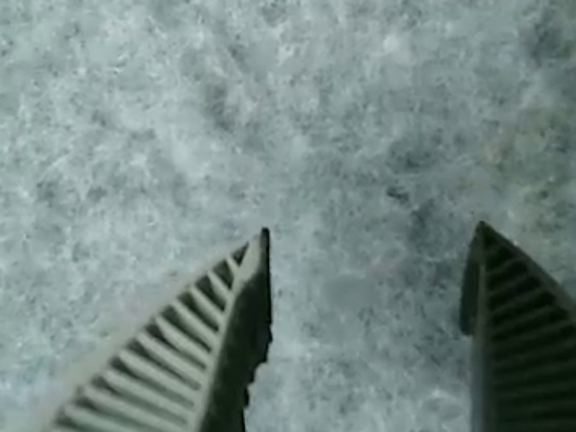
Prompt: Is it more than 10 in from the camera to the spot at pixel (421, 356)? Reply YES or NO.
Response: NO

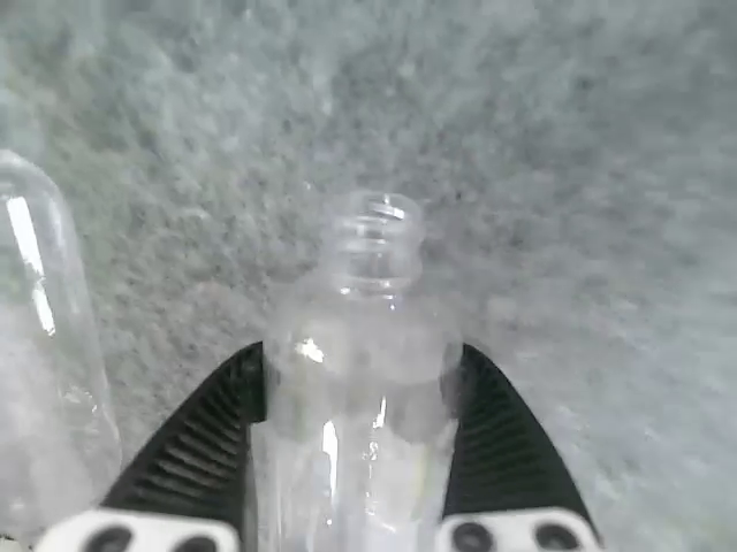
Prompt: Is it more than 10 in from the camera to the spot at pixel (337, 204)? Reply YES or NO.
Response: NO

